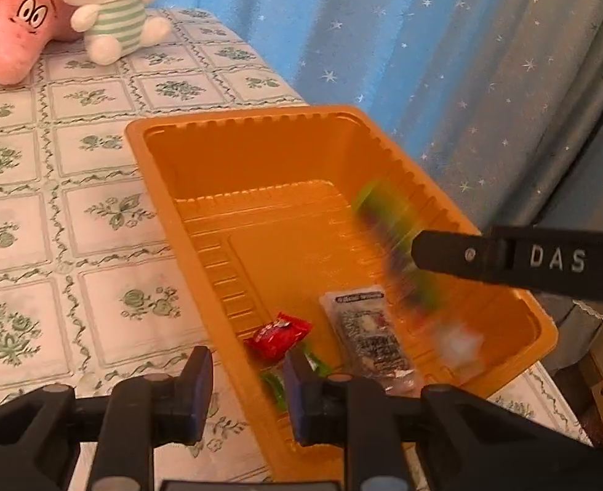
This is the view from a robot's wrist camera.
more distant: the surface at [8, 57] or the surface at [594, 143]:
the surface at [594, 143]
farther one between the surface at [527, 111] and the surface at [294, 32]:
the surface at [527, 111]
the surface at [443, 429] → the surface at [594, 143] length:
1.242 m
camera-to-surface at [68, 186] distance:
0.338 m
the surface at [59, 12] depth:
0.446 m
